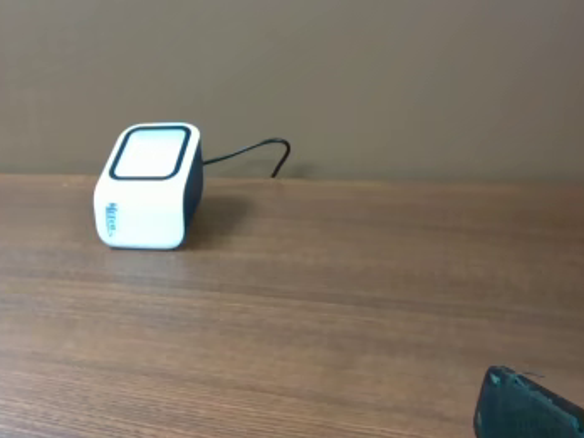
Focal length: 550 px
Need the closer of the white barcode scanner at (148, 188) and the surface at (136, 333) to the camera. surface at (136, 333)
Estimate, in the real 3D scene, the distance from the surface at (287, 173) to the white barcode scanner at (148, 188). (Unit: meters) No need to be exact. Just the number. 0.22
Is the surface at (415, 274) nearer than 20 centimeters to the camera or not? No
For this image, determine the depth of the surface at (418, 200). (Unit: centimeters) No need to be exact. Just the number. 59
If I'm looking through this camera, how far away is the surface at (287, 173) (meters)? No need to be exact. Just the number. 0.67
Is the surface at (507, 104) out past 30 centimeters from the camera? Yes
